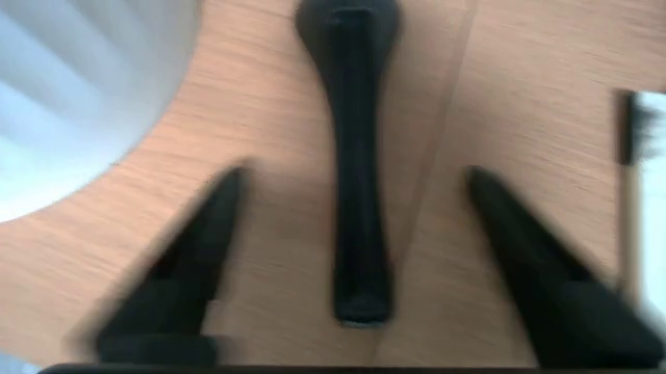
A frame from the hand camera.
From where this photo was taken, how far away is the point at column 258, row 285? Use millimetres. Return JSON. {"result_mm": 135}
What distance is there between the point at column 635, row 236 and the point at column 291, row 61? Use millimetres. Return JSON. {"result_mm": 166}
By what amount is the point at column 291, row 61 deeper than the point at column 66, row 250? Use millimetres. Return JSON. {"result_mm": 31}
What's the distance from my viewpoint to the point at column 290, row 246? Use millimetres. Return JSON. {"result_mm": 140}
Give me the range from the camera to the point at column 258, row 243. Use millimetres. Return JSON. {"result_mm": 141}
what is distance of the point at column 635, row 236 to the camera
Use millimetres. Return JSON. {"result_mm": 133}
